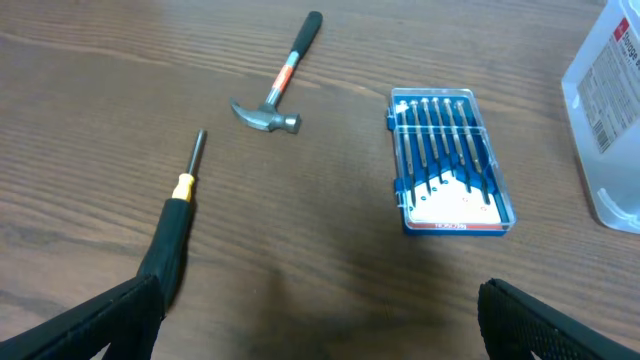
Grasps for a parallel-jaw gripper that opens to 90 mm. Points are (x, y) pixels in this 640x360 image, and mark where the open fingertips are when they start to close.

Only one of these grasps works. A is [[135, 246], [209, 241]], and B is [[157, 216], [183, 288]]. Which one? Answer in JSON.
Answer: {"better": "A", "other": "slips"}

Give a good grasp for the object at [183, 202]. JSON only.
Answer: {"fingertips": [[145, 233], [204, 231]]}

